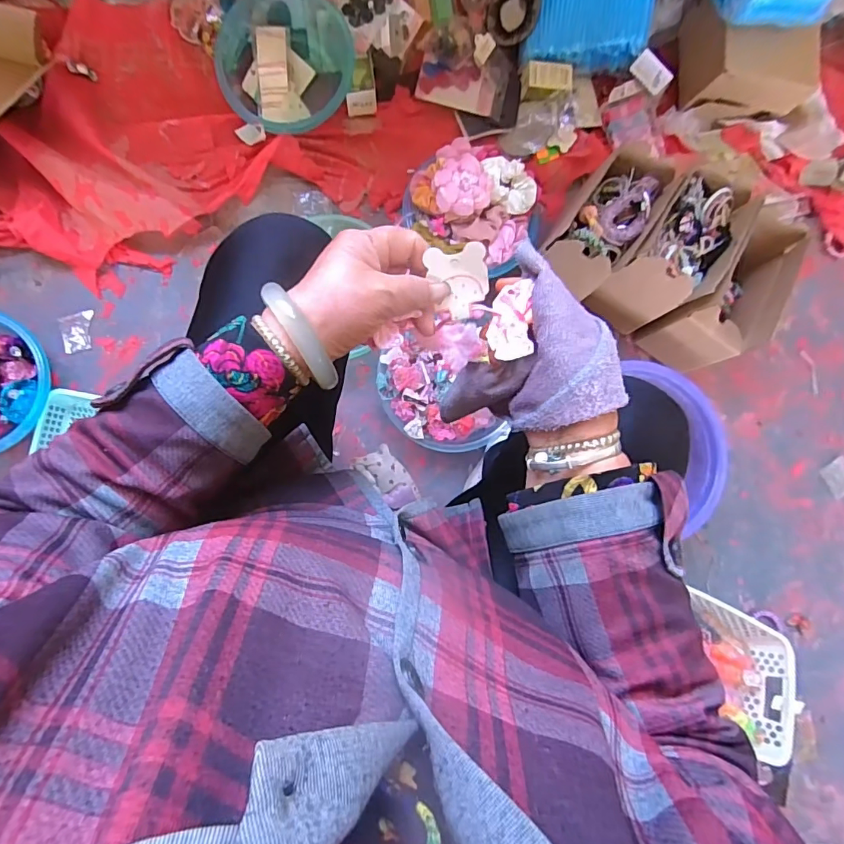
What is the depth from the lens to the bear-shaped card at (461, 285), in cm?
31.6
